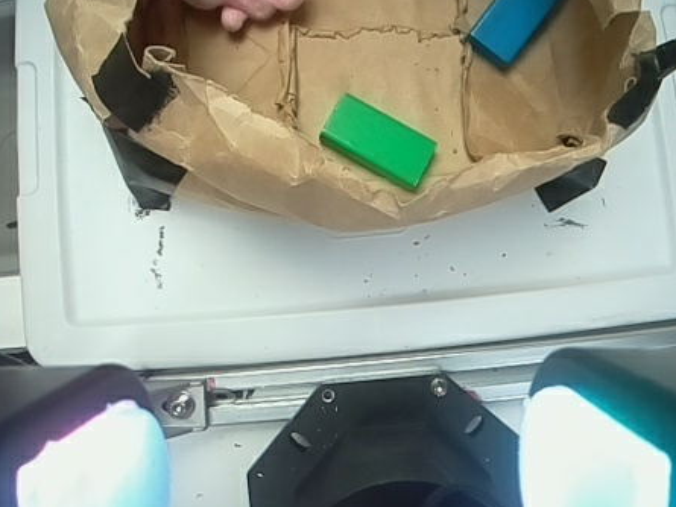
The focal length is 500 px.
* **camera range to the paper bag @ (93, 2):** 18.1 centimeters
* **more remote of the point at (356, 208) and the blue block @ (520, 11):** the blue block @ (520, 11)
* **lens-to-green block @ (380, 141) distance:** 27.8 centimeters
